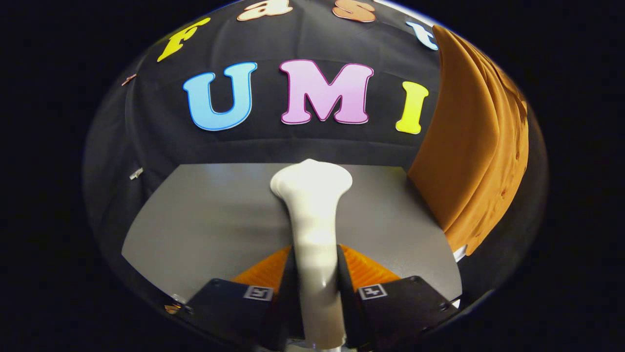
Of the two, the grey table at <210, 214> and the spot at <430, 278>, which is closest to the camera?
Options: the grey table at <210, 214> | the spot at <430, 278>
the spot at <430, 278>
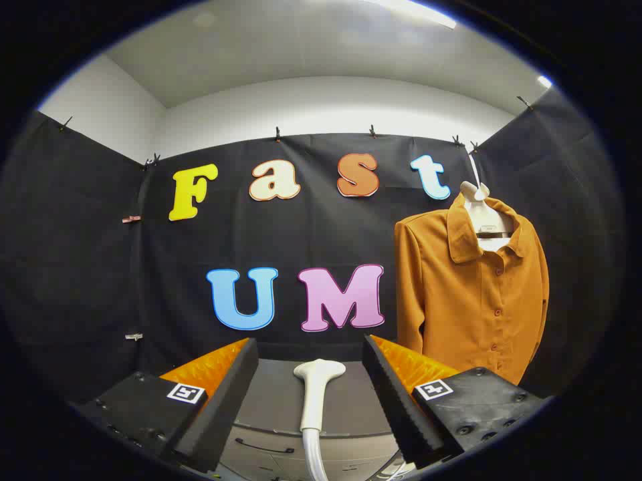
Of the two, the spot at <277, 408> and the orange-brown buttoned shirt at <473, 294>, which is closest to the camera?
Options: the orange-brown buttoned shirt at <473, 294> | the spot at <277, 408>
the spot at <277, 408>
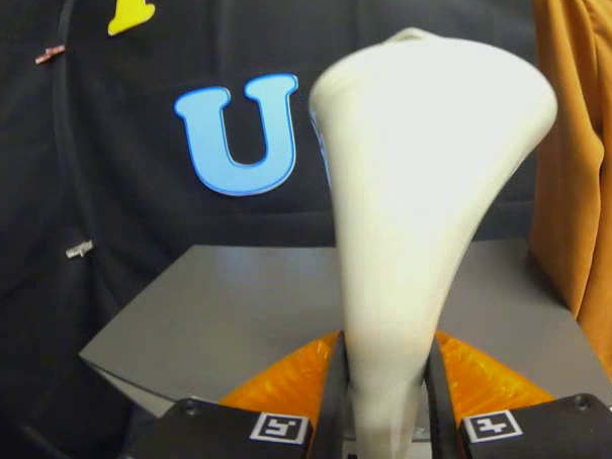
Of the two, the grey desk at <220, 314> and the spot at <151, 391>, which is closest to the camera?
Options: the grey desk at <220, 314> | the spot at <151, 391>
the spot at <151, 391>
